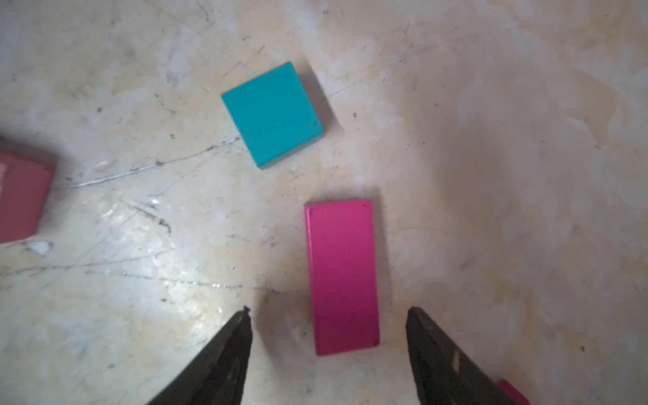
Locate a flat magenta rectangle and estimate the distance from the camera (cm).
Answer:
(342, 276), 9.5 cm

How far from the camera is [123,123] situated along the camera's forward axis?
9.6 cm

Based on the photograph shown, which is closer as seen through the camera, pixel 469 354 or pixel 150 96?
pixel 150 96

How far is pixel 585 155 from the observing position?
126 millimetres

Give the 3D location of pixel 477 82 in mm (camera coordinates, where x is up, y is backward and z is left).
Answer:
(56, -116, -78)

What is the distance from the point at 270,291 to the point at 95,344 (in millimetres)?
76

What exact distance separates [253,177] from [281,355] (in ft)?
0.262

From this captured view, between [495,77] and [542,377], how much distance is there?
15.6cm

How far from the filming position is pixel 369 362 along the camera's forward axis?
11.4 cm

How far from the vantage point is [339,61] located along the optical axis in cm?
10.6

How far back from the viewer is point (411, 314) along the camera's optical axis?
0.093 meters

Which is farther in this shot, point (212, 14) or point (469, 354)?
point (469, 354)

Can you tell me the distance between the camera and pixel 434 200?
115 millimetres

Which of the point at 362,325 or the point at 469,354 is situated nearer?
the point at 362,325

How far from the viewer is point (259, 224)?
0.104 metres

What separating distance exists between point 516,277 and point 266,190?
13.9 cm

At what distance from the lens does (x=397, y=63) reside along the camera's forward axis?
11.0 cm

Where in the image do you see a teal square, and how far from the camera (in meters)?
(272,114), 0.089 meters

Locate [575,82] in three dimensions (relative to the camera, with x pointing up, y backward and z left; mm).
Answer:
(60, -123, -137)
